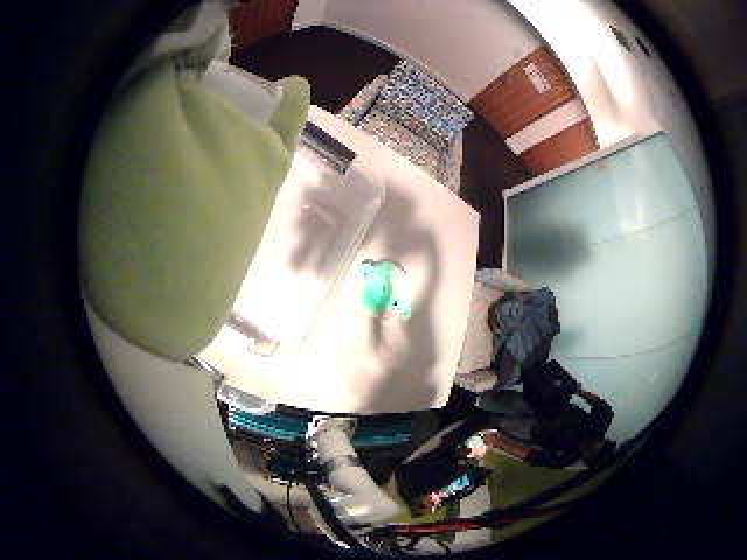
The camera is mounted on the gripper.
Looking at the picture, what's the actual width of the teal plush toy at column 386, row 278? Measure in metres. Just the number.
0.103

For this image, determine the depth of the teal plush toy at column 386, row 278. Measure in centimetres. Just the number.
38.5

